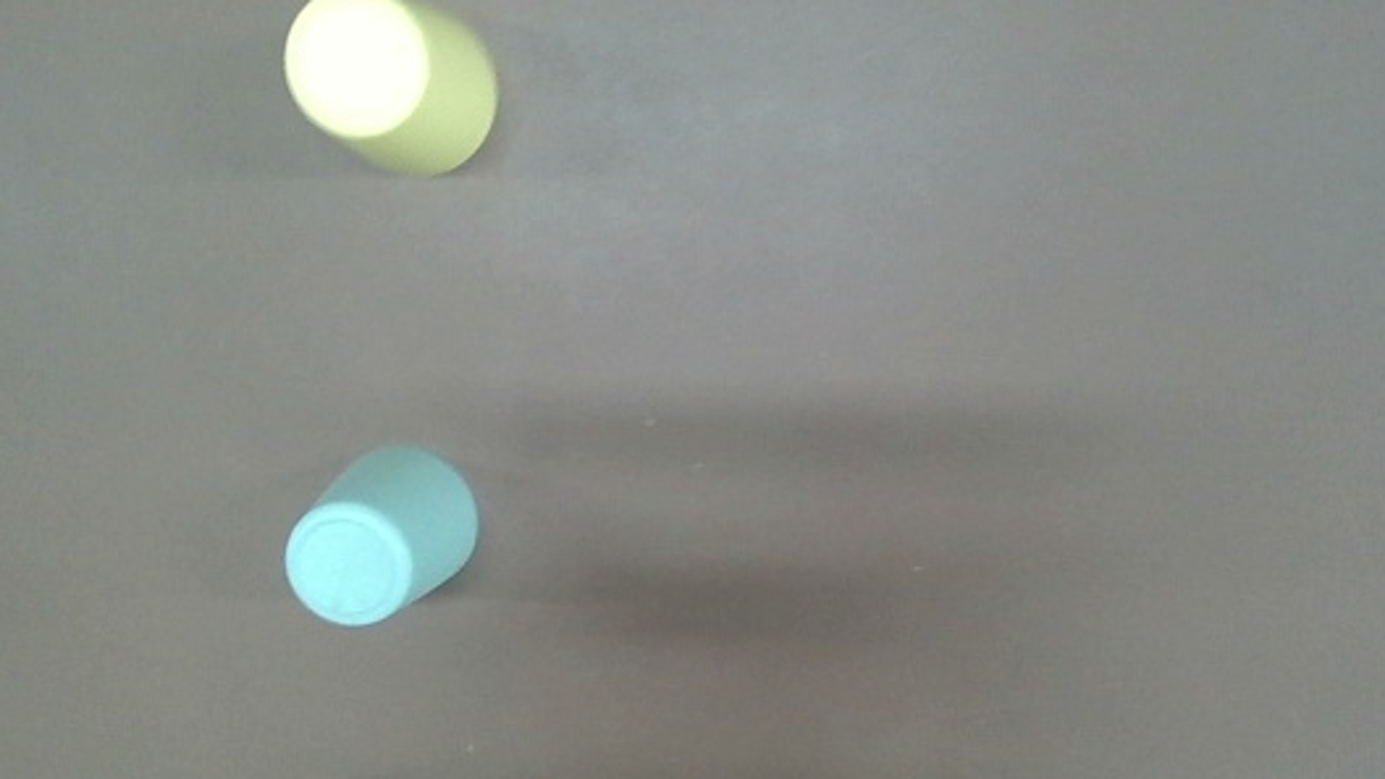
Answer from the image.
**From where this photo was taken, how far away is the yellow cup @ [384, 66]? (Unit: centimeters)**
The camera is 39.2 cm from the yellow cup @ [384, 66].

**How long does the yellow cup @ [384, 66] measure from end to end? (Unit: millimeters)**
Looks like 97 mm.

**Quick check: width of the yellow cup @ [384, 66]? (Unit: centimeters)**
It's about 6.4 cm across.

